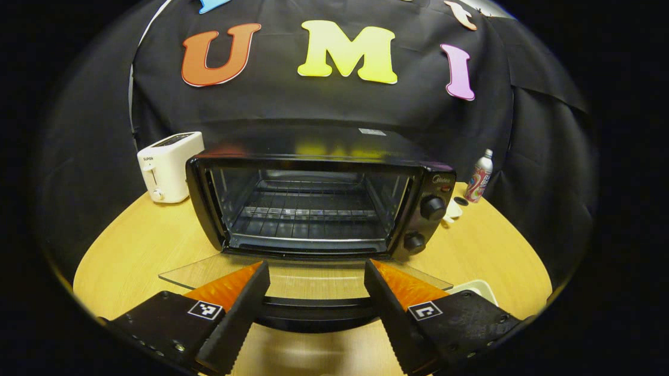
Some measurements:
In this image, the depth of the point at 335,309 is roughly 12 cm.
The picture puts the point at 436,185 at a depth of 20 cm.
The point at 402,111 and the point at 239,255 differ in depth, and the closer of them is the point at 239,255.
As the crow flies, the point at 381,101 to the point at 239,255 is 60 cm.
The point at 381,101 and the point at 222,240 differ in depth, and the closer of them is the point at 222,240.
